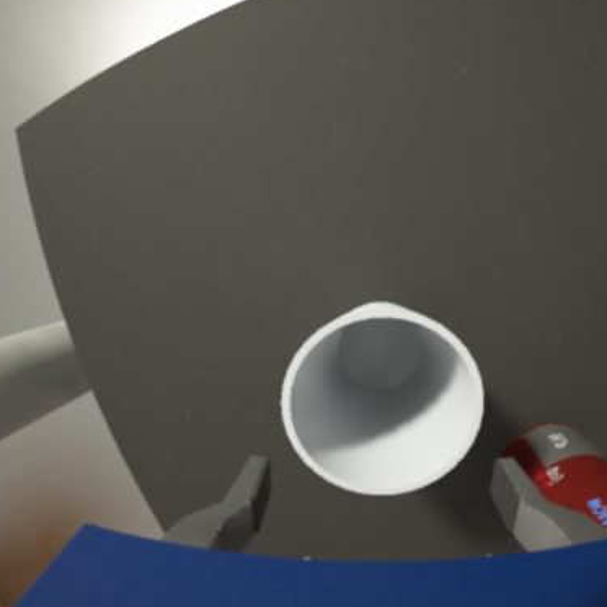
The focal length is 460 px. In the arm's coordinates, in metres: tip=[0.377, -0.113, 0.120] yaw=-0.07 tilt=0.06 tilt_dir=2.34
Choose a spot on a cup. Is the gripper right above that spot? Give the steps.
Cup: at (382, 400)
Spot straight below the gripper: (380, 361)
Offset right in the picture ~ 0.002 m
Offset up in the picture ~ -0.019 m
Picture right, in the arm's axes = (cos(yaw), sin(yaw)) = (cos(-0.07), sin(-0.07)) = (0.998, -0.070)
Picture up, in the arm's axes = (-sin(yaw), cos(yaw)) = (0.070, 0.998)
Move = offset right * picture right + offset up * picture up = 0.002 * (0.998, -0.070) + (-0.019) * (0.070, 0.998) = (0.001, -0.019) m
Goal = tip + move = (0.377, -0.113) + (0.001, -0.019) = (0.378, -0.132) m
Length of the move = sqrt(0.001**2 + (-0.019)**2) = 0.019 m
Lined up (within 0.02 m)? 0.019 < 0.02, so yes
